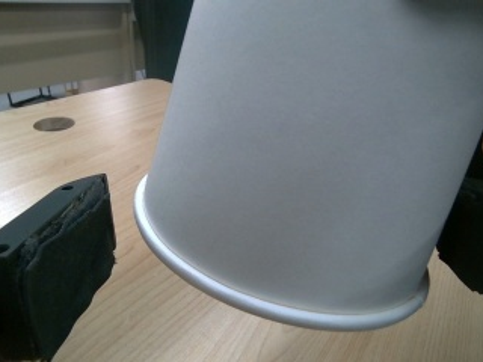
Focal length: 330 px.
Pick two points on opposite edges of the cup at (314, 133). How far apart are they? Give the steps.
True size ≈ 6.7 cm
Edges: (173, 90), (462, 179)
Apparent size = sqrt((462 - 173)^2 + (179 - 90)^2) = 302 px
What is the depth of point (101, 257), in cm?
8.1
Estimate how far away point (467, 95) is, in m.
0.062
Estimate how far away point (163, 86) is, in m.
0.602
